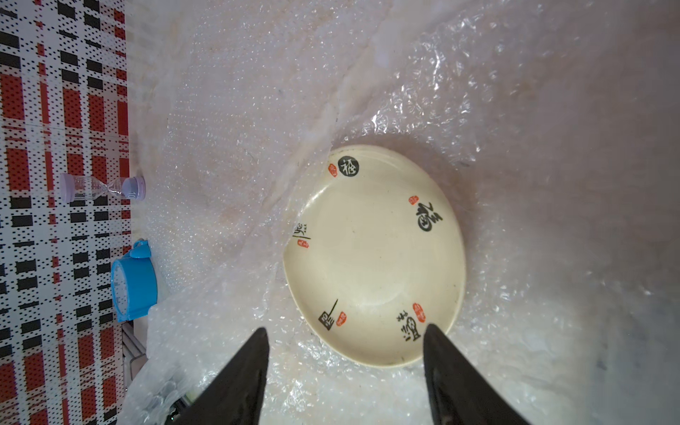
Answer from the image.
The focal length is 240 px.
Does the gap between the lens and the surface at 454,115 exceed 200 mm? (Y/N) N
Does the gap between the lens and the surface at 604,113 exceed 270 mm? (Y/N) N
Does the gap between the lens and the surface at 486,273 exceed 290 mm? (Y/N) N
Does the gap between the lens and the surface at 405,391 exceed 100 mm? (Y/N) Y
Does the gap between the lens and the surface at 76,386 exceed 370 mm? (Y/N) Y
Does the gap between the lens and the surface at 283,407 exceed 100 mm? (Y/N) Y
